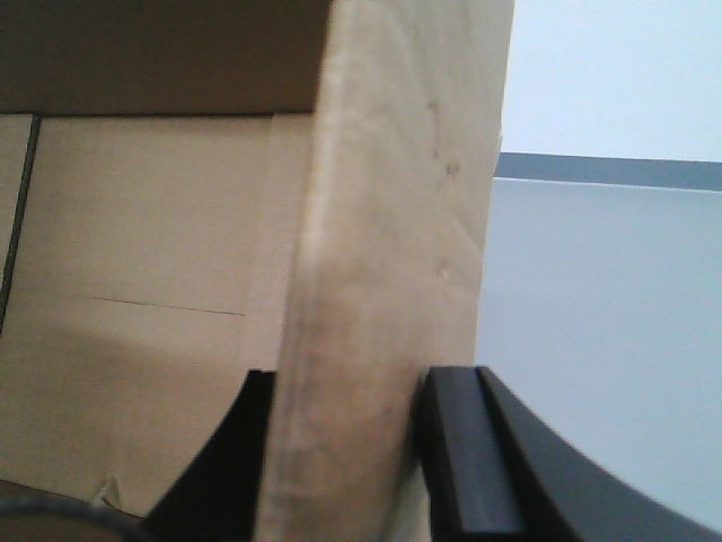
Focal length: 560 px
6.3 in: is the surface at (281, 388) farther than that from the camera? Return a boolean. false
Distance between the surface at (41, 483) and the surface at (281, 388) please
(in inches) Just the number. 15.5
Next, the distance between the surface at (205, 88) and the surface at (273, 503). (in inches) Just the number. 12.8
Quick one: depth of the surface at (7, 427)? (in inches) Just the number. 15.1
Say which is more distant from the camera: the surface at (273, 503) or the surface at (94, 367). surface at (94, 367)
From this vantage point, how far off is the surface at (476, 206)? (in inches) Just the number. 7.1
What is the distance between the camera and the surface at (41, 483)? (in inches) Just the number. 14.7
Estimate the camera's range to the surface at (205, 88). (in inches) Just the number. 13.8
